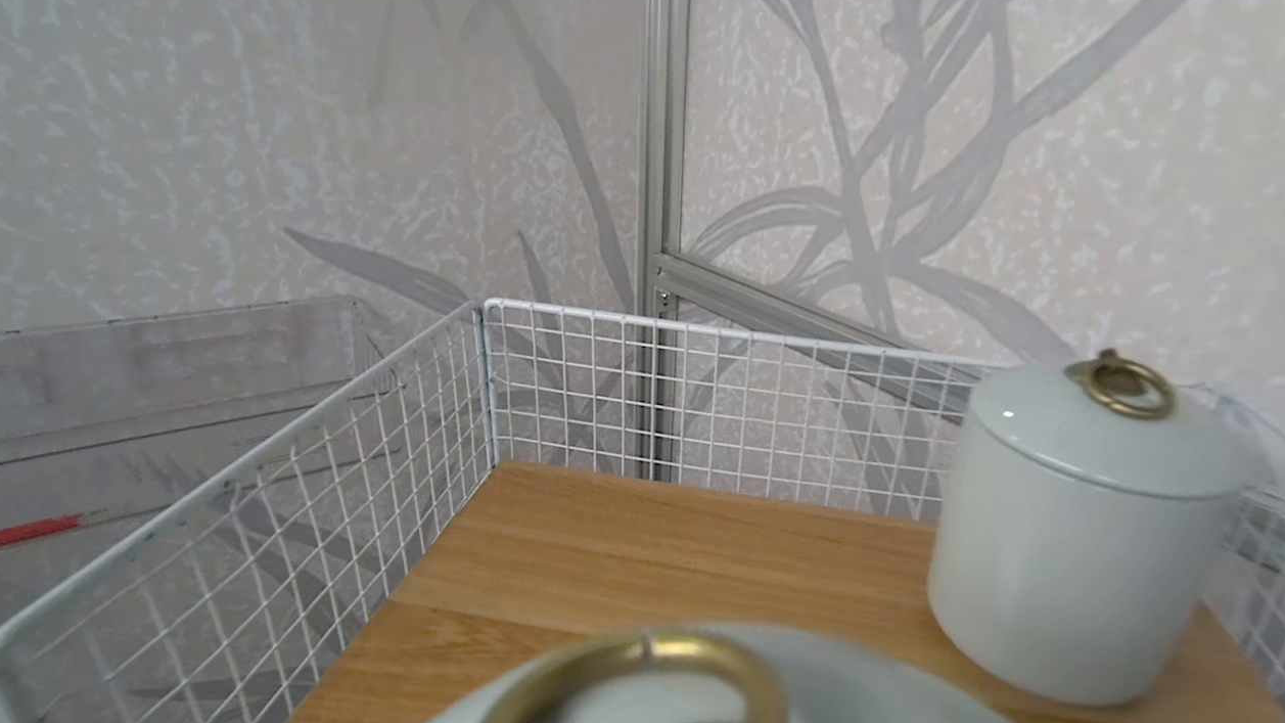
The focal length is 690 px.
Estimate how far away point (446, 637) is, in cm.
21.8
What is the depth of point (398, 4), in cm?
51.0
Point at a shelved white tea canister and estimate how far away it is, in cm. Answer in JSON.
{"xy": [1102, 475], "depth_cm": 17.6}
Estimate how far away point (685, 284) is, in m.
0.695
